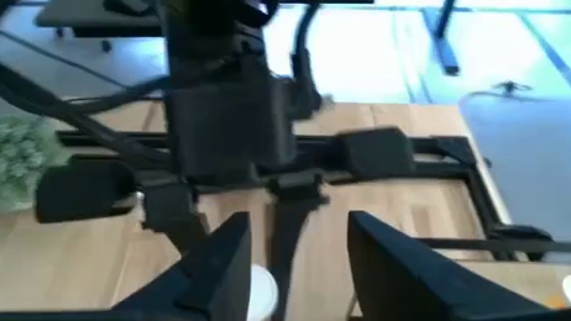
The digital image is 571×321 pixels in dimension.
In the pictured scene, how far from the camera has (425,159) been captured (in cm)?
64.5

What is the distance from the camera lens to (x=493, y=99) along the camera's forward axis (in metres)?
2.13

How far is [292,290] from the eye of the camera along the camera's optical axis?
50.0 cm

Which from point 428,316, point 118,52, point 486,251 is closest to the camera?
point 428,316

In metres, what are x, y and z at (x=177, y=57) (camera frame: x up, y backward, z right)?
(0.049, -0.187, -0.051)

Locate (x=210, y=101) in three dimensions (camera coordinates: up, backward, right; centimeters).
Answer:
(2.6, -17.6, -3.3)

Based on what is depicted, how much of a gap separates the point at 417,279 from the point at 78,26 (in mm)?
935

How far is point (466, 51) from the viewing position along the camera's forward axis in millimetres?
2427

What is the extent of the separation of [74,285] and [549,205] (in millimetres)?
1799

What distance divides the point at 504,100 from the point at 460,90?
0.732ft

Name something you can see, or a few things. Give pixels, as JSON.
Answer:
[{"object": "white cap", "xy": [260, 294]}]

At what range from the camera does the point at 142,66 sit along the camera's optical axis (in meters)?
2.22

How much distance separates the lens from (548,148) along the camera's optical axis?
190.1 centimetres

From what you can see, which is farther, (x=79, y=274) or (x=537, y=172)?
(x=537, y=172)

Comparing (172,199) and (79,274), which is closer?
(172,199)

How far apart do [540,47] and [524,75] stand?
36.0cm

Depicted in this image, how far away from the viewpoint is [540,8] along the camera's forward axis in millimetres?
2808

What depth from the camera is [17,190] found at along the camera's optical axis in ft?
1.62
